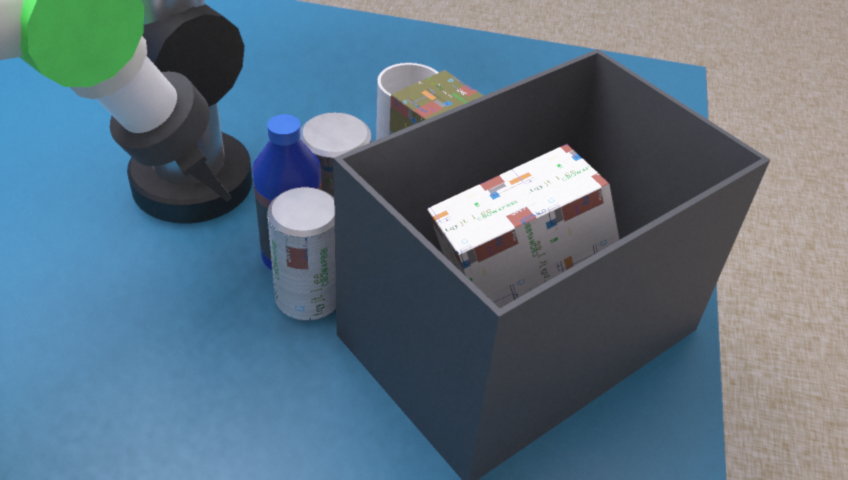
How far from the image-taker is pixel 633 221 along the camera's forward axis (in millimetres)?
869

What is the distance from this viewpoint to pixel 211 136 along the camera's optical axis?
90.3 centimetres

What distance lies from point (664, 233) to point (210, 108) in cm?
47.9

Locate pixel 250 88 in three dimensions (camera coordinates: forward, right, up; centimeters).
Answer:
(111.8, -22.6, 19.7)

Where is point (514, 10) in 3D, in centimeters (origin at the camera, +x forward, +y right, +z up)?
(278.8, 29.4, 74.5)

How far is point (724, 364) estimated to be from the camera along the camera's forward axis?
1787 millimetres

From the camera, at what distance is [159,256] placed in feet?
2.93

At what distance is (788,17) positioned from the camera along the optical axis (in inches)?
112.73

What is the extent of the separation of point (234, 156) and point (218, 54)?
161 millimetres

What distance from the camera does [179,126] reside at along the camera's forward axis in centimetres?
71.7

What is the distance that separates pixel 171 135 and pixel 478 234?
10.68 inches

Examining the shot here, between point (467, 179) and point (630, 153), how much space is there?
16.4 centimetres

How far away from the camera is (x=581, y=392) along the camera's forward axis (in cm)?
76.2

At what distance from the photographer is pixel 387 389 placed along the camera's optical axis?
78.3 centimetres

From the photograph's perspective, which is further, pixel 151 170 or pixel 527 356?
pixel 151 170

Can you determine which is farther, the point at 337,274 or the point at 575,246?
the point at 337,274

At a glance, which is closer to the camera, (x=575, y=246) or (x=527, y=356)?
(x=527, y=356)
